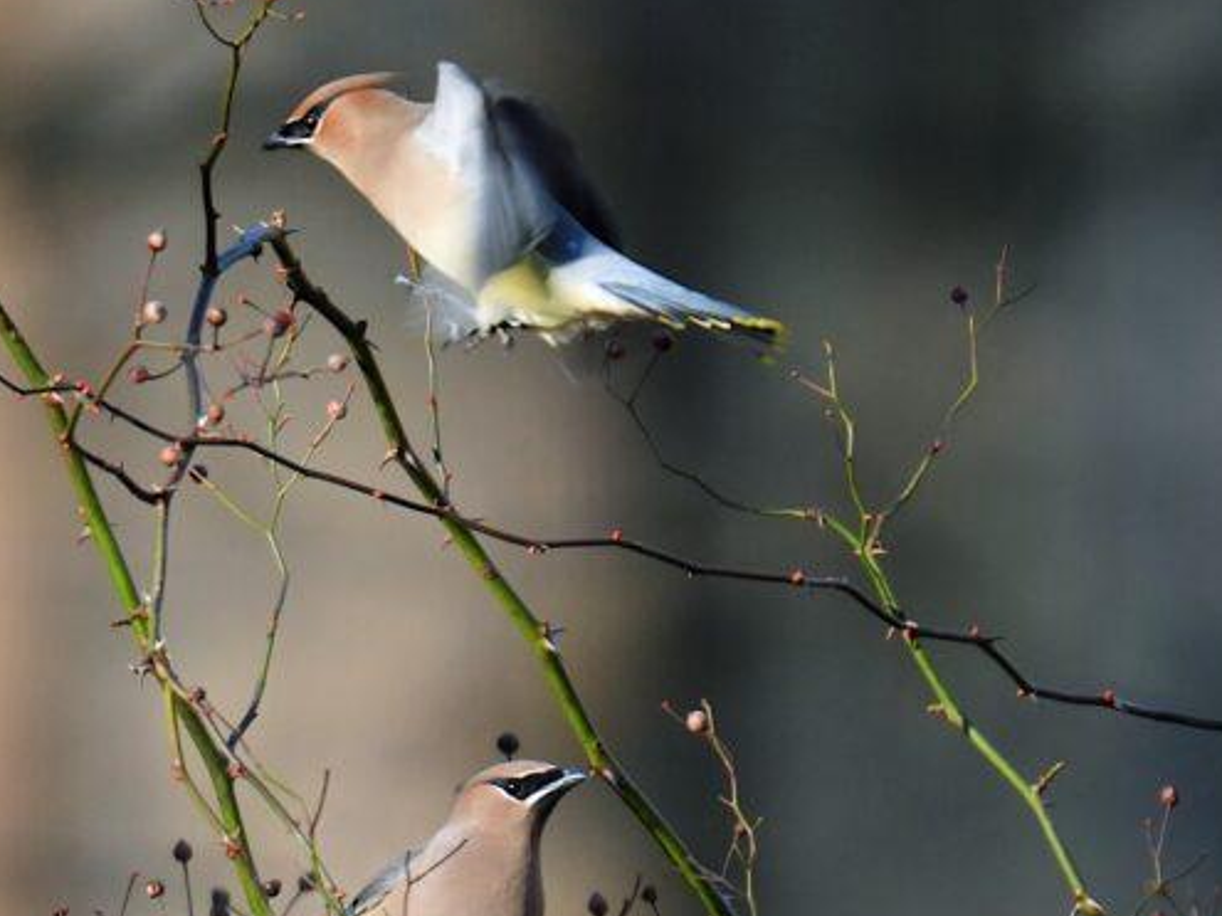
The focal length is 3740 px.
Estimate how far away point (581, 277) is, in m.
1.136
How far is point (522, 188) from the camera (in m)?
1.136
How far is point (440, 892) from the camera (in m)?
1.117
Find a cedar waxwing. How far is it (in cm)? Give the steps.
Pixel: (494, 211)
Opposite edges: (312, 92), (781, 339)
Size in pixels = √((781 - 312)² + (339 - 92)²) = 530 px
Actual size ≈ 16.1 cm
Distance from the camera = focal length × actual size / size in pixels = 3740 × 16.1 / 530 = 113.6 cm
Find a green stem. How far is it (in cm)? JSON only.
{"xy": [65, 453], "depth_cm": 107.7}
